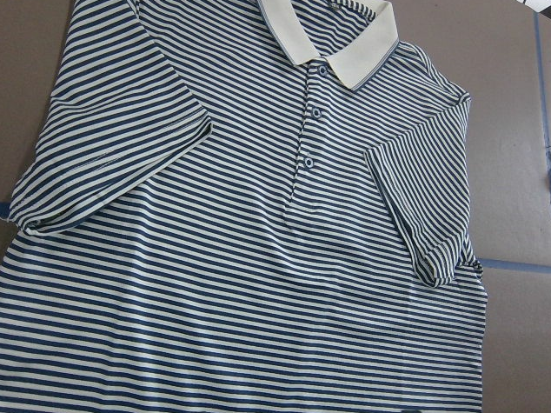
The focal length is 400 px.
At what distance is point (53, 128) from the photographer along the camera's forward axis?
0.28m

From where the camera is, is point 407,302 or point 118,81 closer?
point 118,81

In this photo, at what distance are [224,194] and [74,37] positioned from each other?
0.17 m

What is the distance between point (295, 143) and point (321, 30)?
0.13m

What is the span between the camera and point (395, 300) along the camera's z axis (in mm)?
401

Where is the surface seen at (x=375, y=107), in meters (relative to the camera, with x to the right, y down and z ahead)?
(0.108, -0.107, 0.437)

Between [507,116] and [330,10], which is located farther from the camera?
[507,116]

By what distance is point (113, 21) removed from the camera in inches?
12.58

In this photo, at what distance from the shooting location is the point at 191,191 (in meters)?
0.33

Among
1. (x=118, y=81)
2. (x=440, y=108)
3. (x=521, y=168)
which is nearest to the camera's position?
(x=118, y=81)

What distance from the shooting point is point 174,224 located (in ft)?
1.04

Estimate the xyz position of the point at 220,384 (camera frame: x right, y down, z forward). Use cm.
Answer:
(-4.3, 13.8, 31.2)

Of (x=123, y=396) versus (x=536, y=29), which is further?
(x=536, y=29)

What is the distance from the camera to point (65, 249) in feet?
0.92

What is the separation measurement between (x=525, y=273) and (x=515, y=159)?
149 mm

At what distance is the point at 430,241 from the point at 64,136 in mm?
355

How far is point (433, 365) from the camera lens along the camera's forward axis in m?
0.41

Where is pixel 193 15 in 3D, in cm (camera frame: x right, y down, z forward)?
(-7.3, -16.9, 35.8)

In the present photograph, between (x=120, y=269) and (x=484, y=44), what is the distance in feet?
1.78

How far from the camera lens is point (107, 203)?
289 mm

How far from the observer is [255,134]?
36.4cm

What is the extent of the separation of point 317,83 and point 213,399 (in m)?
0.30

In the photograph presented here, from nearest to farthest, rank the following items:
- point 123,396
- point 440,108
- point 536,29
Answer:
1. point 123,396
2. point 440,108
3. point 536,29
